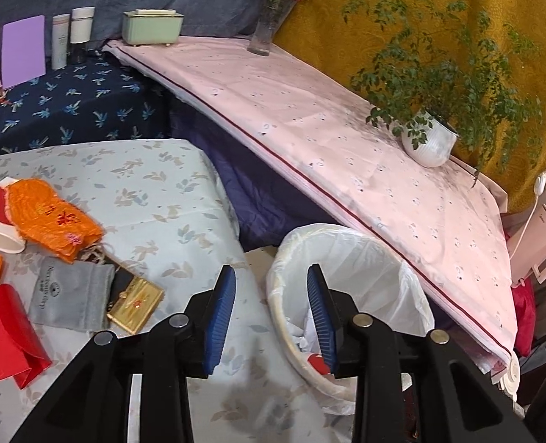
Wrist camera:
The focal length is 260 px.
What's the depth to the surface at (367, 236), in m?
Roughly 0.380 m from the viewpoint.
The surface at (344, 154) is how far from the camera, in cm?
Approximately 49.9 cm.
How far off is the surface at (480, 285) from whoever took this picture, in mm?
Depth: 374 mm.
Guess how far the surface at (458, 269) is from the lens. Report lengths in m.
Around 0.375 m.
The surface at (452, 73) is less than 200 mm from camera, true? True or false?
False
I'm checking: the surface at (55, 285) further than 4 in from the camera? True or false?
True
